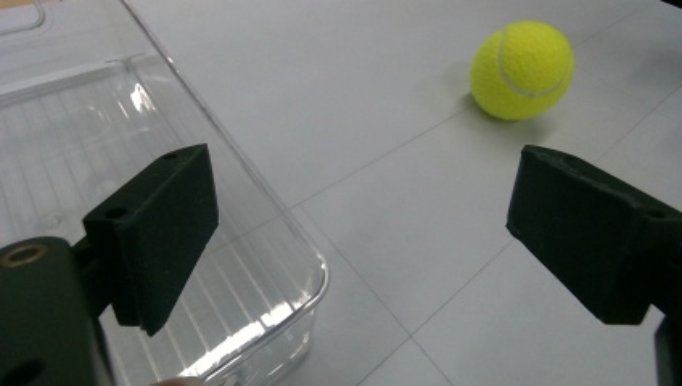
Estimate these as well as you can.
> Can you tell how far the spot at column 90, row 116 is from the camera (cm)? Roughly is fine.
I'd say 22 centimetres.
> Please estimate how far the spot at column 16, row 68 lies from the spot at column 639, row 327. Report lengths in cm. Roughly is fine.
Close to 41 centimetres.
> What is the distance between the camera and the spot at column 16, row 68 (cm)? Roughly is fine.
Its depth is about 24 centimetres.
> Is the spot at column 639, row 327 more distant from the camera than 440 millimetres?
No
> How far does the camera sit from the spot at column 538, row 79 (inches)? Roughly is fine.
Roughly 9 inches.
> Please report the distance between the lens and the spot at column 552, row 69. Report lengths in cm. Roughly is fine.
It's roughly 22 centimetres from the lens.
